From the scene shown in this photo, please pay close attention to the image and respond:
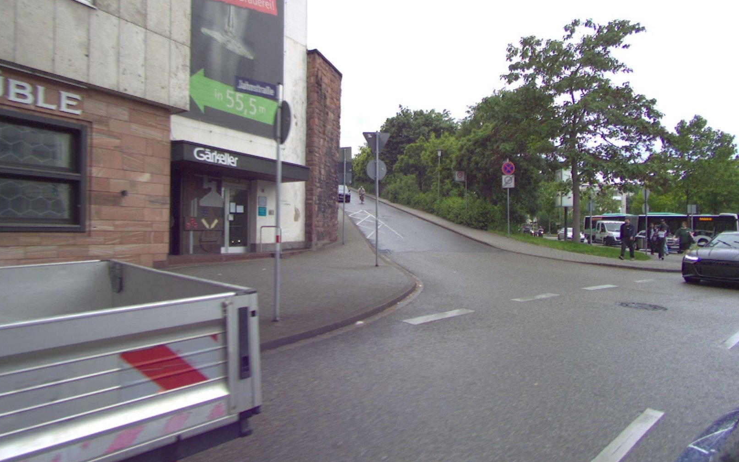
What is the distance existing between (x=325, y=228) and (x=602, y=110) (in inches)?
531

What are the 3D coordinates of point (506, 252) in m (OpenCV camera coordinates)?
(5.34, 0.81, 18.24)

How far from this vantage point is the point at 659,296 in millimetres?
9717

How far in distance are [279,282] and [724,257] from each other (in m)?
11.3

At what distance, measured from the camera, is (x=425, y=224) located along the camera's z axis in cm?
2769

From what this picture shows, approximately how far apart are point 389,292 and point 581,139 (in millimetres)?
20537

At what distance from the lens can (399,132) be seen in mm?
64993

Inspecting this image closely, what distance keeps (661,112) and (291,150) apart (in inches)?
694

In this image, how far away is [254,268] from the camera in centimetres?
1142

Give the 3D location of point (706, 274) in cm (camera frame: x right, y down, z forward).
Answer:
(886, 110, 1266)

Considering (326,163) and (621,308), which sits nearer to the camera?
(621,308)

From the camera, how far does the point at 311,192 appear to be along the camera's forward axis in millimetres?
17052

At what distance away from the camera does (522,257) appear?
678 inches

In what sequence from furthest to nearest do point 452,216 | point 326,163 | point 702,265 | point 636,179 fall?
point 452,216
point 636,179
point 326,163
point 702,265

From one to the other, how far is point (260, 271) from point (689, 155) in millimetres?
39262

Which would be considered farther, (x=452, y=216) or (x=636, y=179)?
(x=452, y=216)

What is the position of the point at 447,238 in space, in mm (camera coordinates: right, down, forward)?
(3712, 314, 21984)

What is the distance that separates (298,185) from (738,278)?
13.1 metres

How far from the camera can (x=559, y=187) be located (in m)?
28.6

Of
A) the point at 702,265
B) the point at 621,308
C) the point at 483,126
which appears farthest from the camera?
the point at 483,126

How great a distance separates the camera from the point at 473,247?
62.9 ft

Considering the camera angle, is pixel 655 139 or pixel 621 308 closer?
pixel 621 308

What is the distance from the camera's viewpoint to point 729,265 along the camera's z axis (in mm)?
12173
